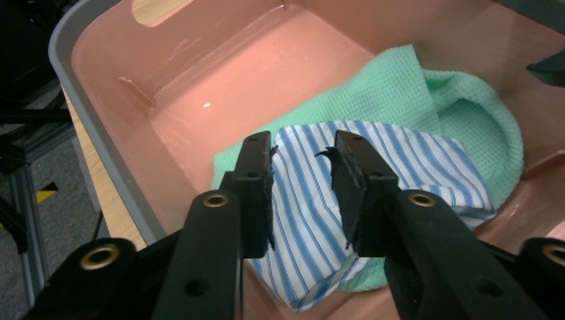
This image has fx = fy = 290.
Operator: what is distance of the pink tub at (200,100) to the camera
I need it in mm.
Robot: That's 242 millimeters.
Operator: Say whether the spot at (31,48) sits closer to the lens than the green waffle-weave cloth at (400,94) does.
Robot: no
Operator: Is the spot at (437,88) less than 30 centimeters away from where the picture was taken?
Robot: yes
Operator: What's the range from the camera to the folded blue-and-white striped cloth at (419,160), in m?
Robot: The depth is 0.171 meters.
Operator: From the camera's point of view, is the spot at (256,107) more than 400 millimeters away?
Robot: no
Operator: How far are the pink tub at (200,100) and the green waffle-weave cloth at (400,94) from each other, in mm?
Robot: 155 millimeters
